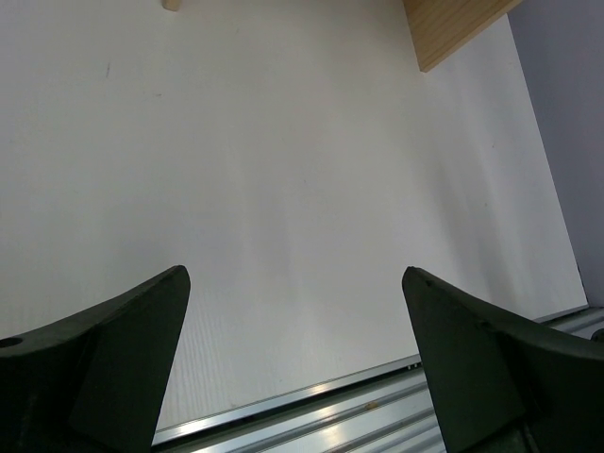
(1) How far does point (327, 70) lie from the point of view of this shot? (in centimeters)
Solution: 47.0 centimeters
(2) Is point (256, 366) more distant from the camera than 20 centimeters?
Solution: yes
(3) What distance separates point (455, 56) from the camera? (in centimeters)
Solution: 63.4 centimeters
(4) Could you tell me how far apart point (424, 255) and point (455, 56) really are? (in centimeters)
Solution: 38.4 centimeters
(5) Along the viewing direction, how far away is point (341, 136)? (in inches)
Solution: 17.9 inches
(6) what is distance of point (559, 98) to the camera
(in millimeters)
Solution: 764 millimeters
